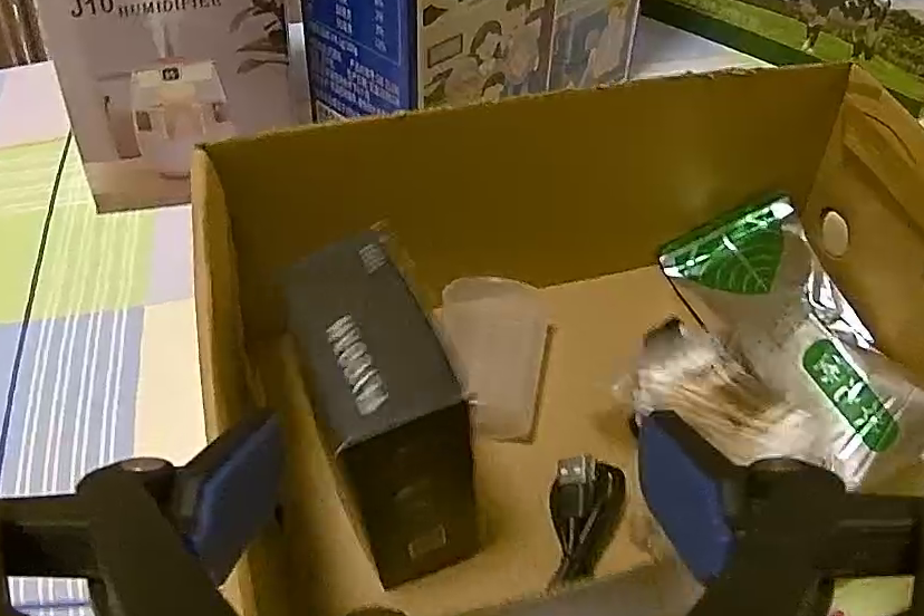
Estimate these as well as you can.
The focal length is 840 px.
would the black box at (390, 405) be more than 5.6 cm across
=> nope
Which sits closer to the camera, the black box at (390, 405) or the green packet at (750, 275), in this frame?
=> black box
